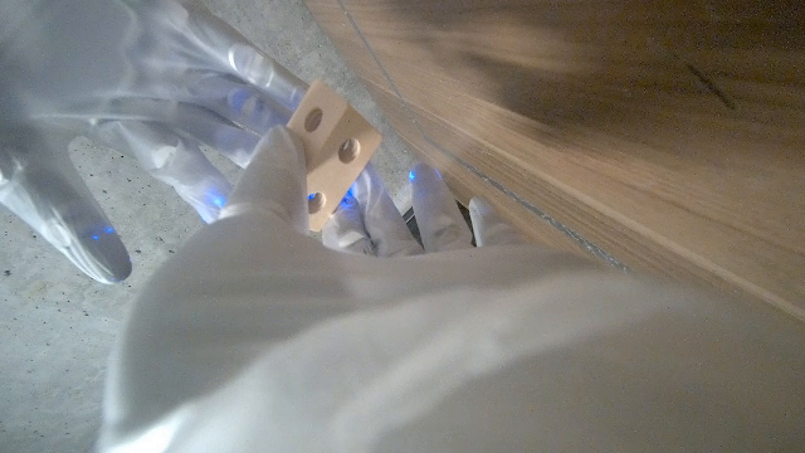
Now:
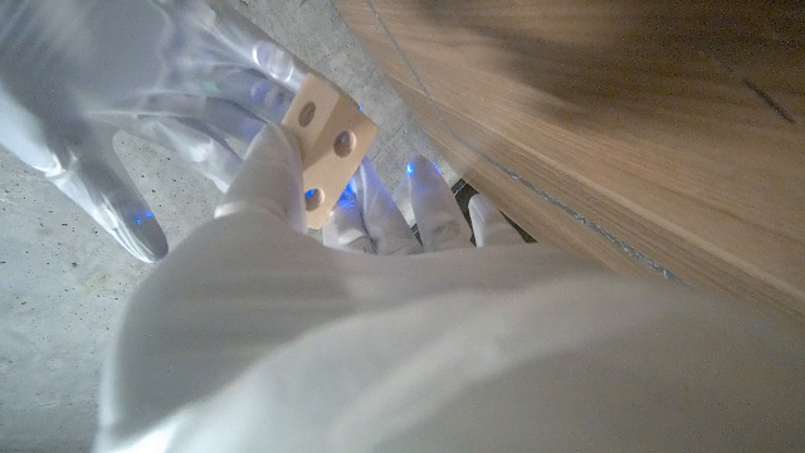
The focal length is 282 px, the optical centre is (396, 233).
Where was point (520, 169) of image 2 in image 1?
[489, 170]
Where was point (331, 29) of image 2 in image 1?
[302, 28]
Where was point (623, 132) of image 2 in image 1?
[581, 127]
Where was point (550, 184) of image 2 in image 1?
[517, 184]
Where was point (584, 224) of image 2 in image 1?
[550, 224]
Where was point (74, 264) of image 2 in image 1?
[8, 273]
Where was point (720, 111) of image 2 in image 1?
[667, 100]
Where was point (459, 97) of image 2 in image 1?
[429, 97]
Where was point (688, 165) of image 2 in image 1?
[641, 158]
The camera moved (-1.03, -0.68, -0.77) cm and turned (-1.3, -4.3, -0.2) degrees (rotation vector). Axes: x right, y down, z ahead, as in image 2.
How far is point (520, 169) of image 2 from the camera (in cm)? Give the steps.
Match in image 1: (489, 170)
Lens distortion: small
With the camera's turn undone = (489, 170) rotated by (1.3, 4.3, 0.2) degrees = (514, 162)
Disparity in y = 162 - 169 = -7 px, too small to triangulate
Depth ≈ 33.9 cm
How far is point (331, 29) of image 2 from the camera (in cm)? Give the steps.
Match in image 1: (302, 28)
Lens distortion: small, but non-square pixels can throw off triangulation
Depth ≈ 53.4 cm
